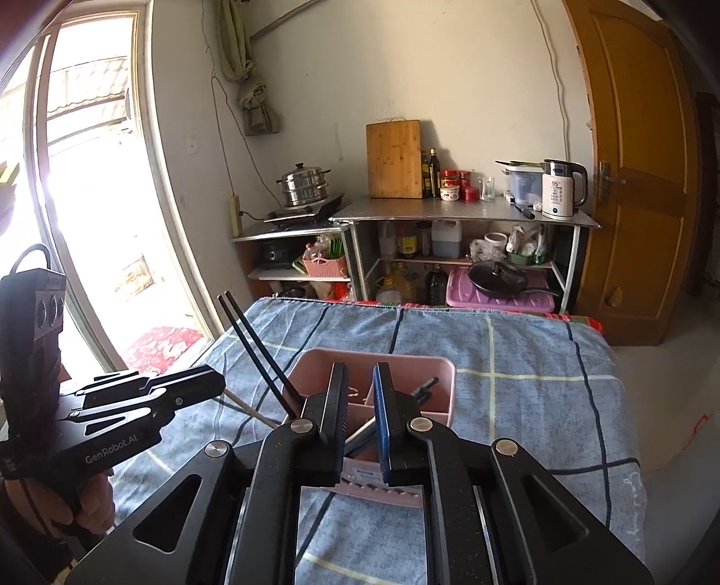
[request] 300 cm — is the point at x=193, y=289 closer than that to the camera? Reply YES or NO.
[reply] YES
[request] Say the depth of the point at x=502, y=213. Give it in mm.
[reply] 987 mm
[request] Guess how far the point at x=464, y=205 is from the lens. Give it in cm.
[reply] 115.3 cm
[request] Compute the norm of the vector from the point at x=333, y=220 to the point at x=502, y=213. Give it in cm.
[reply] 73.4 cm
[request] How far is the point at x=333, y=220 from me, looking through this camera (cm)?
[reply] 120.2 cm
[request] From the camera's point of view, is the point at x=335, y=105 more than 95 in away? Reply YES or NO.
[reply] NO
